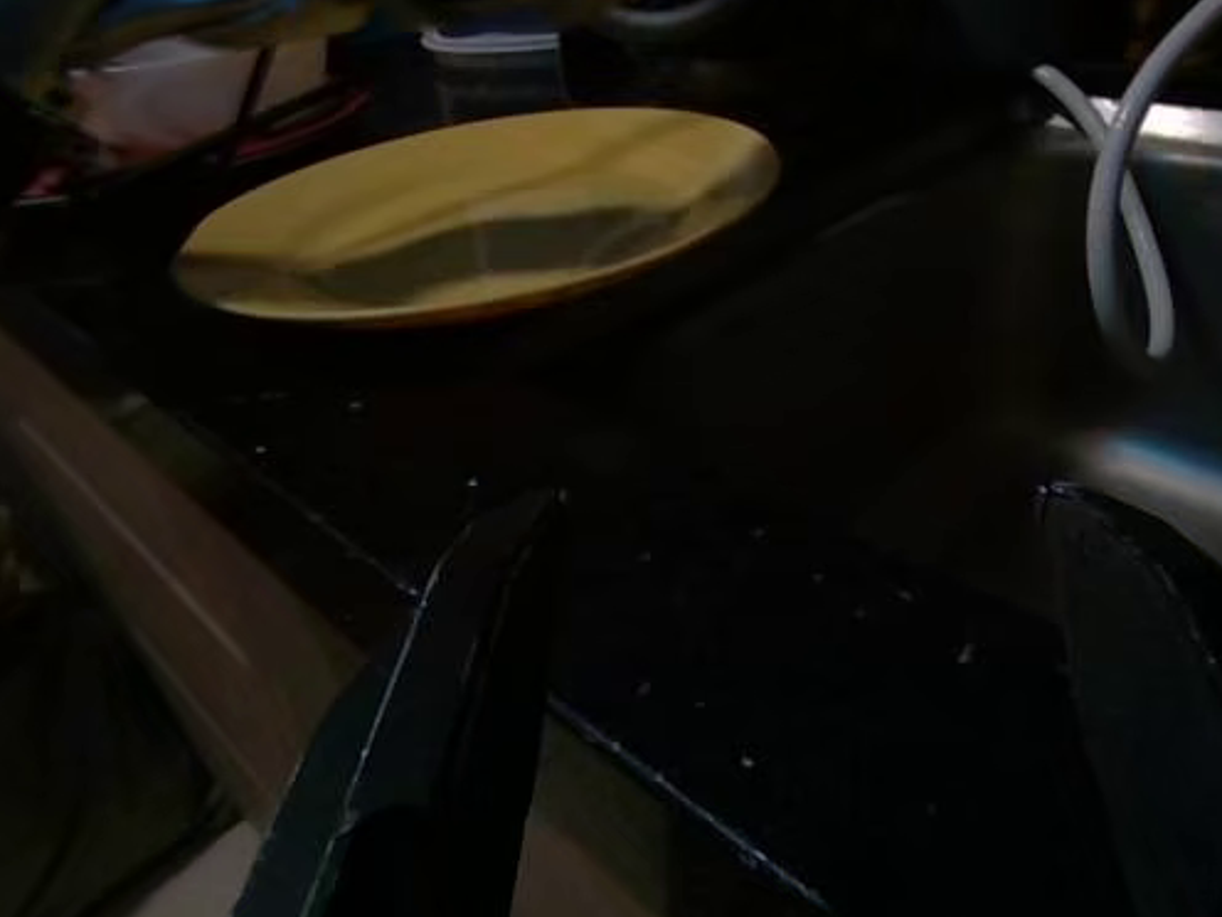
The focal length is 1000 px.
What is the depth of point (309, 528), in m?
0.22
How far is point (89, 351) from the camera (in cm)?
29.9
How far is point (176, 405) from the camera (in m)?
0.27
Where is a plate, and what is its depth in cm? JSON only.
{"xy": [484, 213], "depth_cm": 41.4}
